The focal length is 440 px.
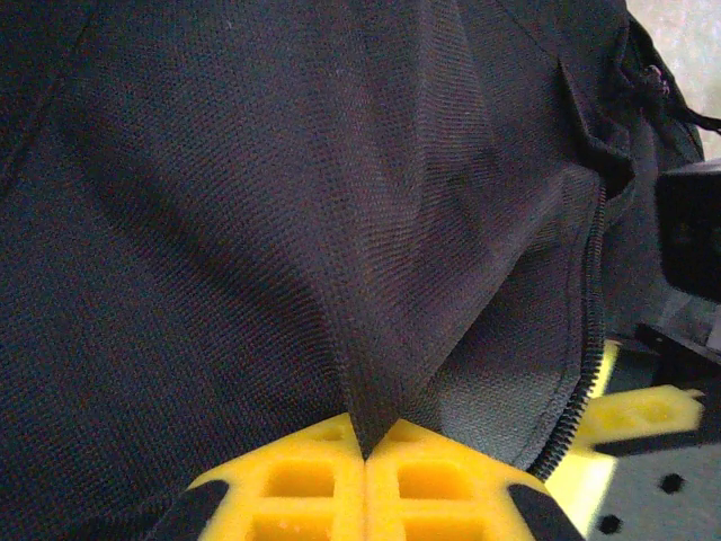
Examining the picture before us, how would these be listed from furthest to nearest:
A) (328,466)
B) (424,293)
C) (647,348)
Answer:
(647,348) > (424,293) > (328,466)

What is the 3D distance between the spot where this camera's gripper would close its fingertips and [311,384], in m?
0.015

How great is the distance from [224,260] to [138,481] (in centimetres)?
4.5

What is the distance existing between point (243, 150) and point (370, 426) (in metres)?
0.054

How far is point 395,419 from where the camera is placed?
0.081 meters

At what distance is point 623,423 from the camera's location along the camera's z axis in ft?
0.363

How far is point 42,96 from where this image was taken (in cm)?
8.5

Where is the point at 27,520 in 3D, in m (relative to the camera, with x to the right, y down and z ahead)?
(-0.058, 0.043, 0.076)

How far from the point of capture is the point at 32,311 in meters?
0.083

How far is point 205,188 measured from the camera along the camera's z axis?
0.078 meters

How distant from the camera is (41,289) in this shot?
84mm

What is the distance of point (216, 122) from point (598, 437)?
11.0 centimetres

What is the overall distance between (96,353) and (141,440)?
18 millimetres

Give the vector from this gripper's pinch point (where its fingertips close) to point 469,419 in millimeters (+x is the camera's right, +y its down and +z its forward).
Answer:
(24, 5, 8)

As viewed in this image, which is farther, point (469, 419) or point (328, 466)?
point (469, 419)

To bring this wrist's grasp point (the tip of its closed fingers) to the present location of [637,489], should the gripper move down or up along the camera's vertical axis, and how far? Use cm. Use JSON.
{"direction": "down", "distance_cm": 2.1}

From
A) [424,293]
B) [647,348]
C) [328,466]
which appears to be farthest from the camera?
[647,348]

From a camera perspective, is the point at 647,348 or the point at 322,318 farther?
the point at 647,348

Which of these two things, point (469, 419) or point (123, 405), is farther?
point (469, 419)

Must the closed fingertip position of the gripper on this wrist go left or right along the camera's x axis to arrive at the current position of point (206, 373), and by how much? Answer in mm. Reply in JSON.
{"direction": "left", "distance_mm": 31}

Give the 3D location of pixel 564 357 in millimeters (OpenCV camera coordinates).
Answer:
(52, 22, 112)

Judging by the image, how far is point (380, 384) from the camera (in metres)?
0.082

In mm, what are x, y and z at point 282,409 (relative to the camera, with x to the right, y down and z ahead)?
(-16, 28, 88)

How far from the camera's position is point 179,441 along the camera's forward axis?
3.31 inches

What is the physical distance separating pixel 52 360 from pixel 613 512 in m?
0.126

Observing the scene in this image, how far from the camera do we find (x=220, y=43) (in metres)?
0.079
